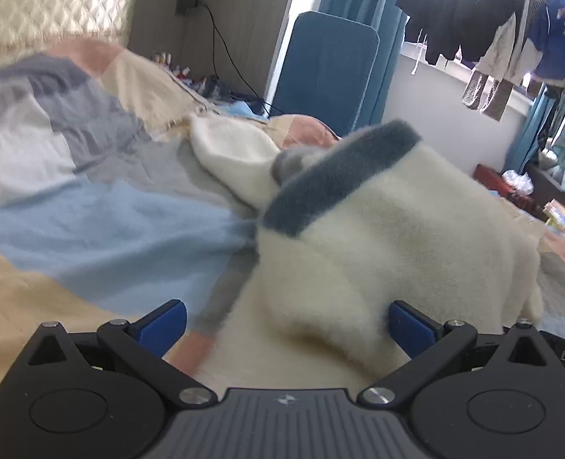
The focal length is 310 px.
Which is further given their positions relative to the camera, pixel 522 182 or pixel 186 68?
pixel 522 182

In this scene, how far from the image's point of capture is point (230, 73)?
1195mm

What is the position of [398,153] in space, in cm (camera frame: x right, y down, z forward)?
(7.2, -4.8, 18.2)

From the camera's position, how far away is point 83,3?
1.807 feet

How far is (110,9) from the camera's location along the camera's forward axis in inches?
25.88

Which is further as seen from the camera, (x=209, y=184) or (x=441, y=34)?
(x=441, y=34)

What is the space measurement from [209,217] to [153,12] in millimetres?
1073

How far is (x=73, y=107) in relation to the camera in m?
0.369

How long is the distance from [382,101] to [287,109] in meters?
0.954

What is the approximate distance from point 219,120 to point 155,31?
81.1 centimetres

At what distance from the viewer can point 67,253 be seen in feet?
0.700

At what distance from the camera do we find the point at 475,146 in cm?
195.8

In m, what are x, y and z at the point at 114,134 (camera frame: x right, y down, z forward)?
(-0.255, -0.143, 0.411)

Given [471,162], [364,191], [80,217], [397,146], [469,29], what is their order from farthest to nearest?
1. [471,162]
2. [469,29]
3. [80,217]
4. [397,146]
5. [364,191]

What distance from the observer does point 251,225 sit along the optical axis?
30.4cm

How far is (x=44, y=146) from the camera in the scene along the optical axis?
30.2 centimetres

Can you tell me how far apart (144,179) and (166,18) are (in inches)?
41.96
